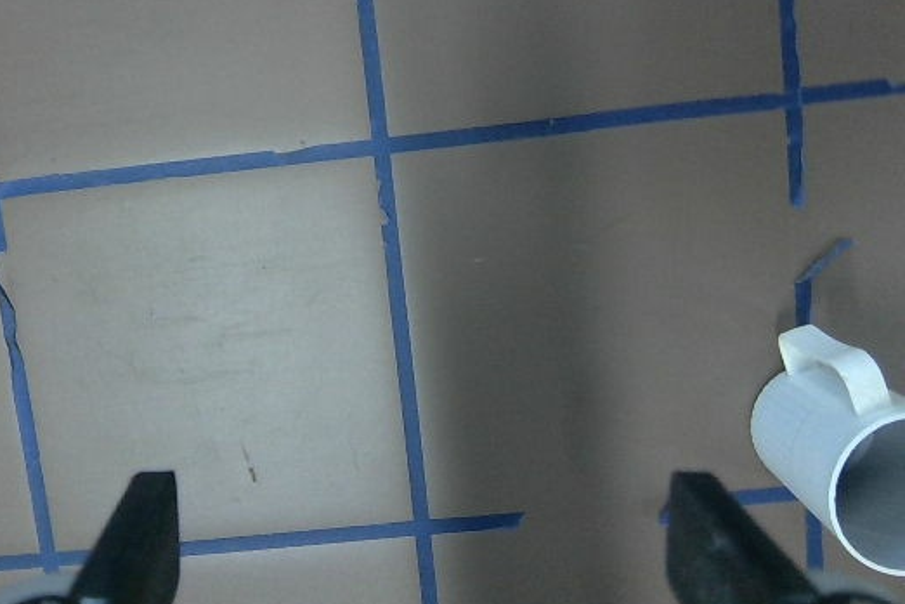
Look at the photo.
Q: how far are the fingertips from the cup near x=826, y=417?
353 mm.
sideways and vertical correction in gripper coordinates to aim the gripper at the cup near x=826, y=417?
232 mm to the right, 83 mm down.
